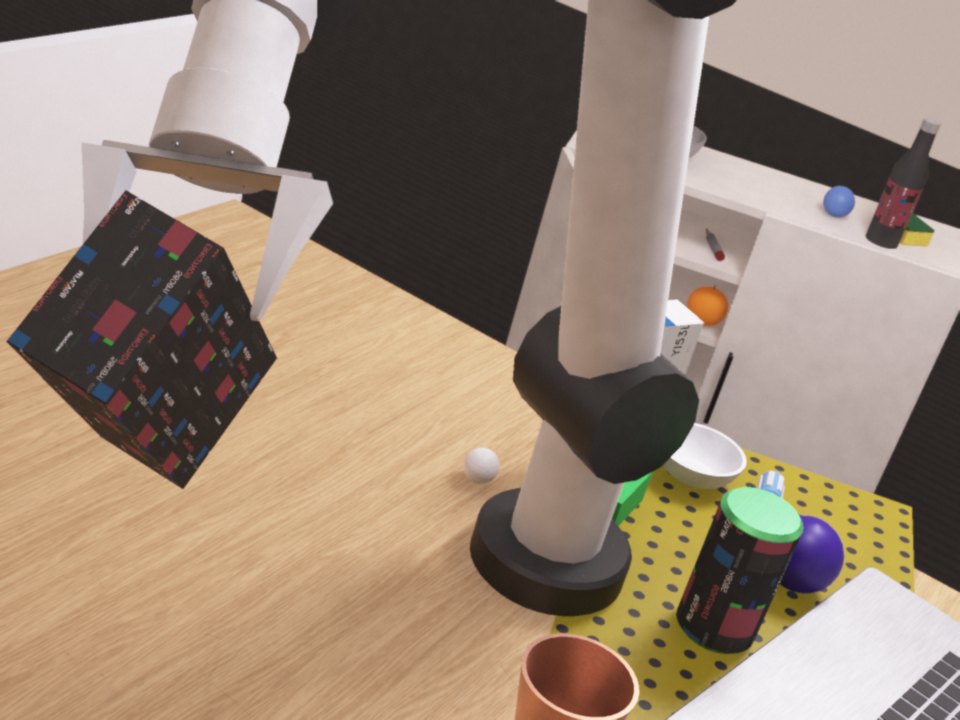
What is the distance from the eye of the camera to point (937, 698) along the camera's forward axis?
109.0 cm

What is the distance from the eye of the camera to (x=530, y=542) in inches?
42.91

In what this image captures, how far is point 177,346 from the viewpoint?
2.416ft

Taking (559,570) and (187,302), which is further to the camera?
(559,570)

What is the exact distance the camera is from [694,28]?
33.43 inches

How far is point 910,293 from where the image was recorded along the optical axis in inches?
95.37

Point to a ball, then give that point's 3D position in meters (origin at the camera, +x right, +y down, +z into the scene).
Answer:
(481,465), at (0.001, 0.092, 1.199)

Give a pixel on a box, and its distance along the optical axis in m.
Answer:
(149, 338), 0.707 m

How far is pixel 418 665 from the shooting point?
39.41 inches

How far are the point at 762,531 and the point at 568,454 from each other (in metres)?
0.16

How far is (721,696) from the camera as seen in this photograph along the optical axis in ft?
3.38

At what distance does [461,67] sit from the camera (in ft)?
16.23

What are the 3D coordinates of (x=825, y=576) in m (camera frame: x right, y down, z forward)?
(0.290, 0.182, 1.155)

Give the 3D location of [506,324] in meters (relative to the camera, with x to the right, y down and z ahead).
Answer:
(0.064, -0.086, 3.335)

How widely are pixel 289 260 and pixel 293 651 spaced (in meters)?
0.32

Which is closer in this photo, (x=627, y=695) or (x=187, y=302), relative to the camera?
(x=187, y=302)

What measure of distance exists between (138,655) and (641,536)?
461 mm

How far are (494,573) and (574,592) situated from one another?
6.5cm

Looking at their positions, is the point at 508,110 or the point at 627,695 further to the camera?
the point at 508,110
